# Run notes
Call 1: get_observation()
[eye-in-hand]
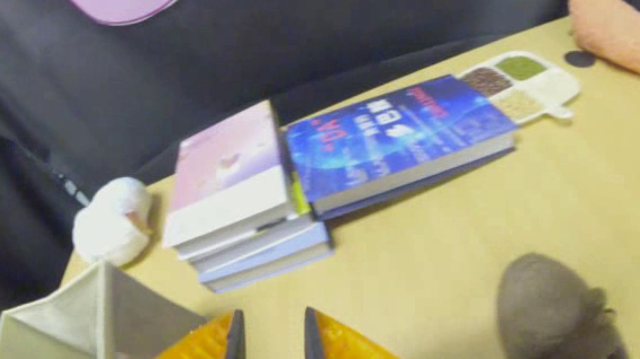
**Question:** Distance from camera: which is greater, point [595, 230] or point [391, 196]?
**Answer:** point [391, 196]

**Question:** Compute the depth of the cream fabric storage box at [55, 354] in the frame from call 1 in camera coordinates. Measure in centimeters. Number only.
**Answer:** 32.1

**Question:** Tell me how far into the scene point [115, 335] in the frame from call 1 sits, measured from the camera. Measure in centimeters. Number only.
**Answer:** 22.7

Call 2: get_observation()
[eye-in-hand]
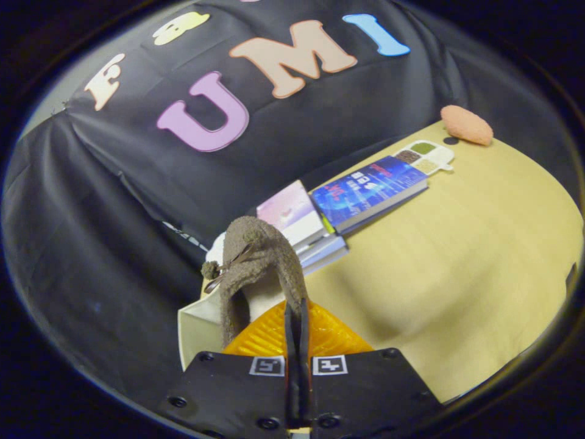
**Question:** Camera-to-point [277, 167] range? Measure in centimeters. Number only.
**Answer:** 75.2

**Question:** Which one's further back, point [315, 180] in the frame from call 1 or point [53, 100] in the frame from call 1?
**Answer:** point [53, 100] in the frame from call 1

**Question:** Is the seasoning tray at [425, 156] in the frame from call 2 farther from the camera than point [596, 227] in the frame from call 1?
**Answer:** yes

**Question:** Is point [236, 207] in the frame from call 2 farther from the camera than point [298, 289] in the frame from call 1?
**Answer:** yes

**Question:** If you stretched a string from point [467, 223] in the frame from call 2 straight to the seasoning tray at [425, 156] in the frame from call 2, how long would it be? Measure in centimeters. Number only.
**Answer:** 29.0

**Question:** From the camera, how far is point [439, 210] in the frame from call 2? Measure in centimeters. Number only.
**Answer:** 36.0

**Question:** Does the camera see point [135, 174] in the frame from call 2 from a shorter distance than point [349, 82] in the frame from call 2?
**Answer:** no

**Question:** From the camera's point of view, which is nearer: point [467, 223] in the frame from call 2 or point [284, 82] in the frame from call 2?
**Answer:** point [467, 223] in the frame from call 2

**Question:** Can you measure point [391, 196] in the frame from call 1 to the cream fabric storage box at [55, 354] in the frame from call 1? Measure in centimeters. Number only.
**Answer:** 47.6

